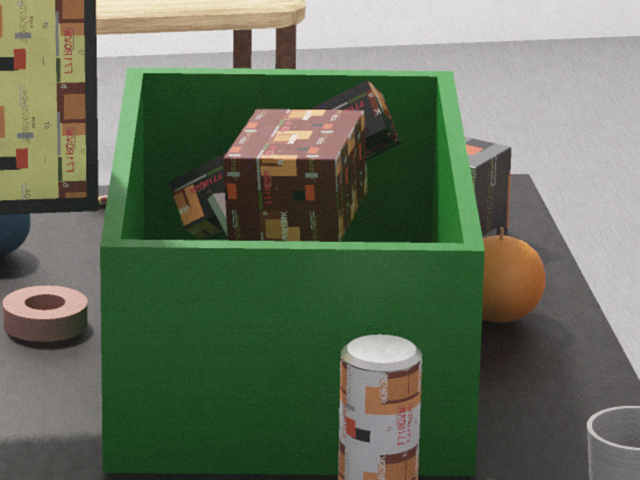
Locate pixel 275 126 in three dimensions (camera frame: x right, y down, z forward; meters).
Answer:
(-0.033, -0.085, 2.160)

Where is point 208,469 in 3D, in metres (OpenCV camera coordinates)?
(-0.078, 0.160, 2.011)

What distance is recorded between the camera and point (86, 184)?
2112 millimetres

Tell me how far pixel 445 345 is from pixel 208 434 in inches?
6.94

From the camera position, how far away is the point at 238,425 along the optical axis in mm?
1998

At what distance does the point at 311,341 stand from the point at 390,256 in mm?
82

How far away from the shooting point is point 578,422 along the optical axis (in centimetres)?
209.9

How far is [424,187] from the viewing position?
2327 mm

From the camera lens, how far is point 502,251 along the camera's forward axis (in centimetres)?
223.6

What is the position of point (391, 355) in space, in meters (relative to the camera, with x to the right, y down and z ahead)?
(0.047, 0.075, 1.877)

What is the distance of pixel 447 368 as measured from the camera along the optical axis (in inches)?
78.12

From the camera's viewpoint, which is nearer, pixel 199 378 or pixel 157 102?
pixel 199 378

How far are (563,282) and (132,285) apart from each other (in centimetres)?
50.4

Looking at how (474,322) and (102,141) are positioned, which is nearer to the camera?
(474,322)

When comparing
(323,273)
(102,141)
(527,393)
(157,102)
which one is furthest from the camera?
(102,141)

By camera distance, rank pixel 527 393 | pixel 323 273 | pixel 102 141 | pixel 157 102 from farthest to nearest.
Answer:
pixel 102 141 > pixel 157 102 > pixel 527 393 > pixel 323 273

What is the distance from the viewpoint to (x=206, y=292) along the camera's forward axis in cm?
196.0

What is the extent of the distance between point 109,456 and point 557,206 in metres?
2.505

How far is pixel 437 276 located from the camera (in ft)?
6.425

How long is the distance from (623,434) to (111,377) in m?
0.358

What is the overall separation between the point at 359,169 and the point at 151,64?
2908 millimetres

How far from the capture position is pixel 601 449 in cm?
183.1
